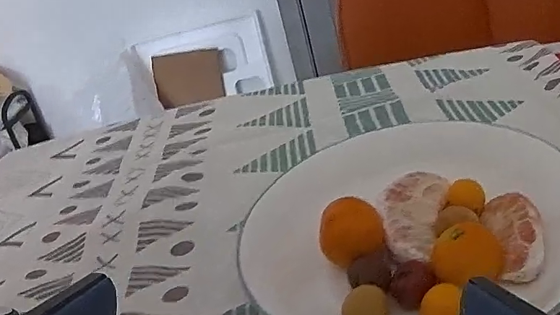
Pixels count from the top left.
Q: Is the peeled citrus segment seen at (512, 215) nearer the camera than the yellow fruit seen at (440, 310), or is it the reverse?
A: The yellow fruit is closer to the camera.
Q: Confirm or deny: the whole orange seen at (351, 232) is wider than 7 centimeters.
A: no
Q: Distance of the white plate from the lens?
A: Maybe 30.3 centimeters.
Q: the depth at the whole orange seen at (351, 232)?
A: The depth is 29.9 centimeters.
Q: Quick check: how far is the white plate seen at (287, 274) from the peeled citrus segment seen at (512, 215)?
A: Roughly 13.3 centimeters in a straight line.
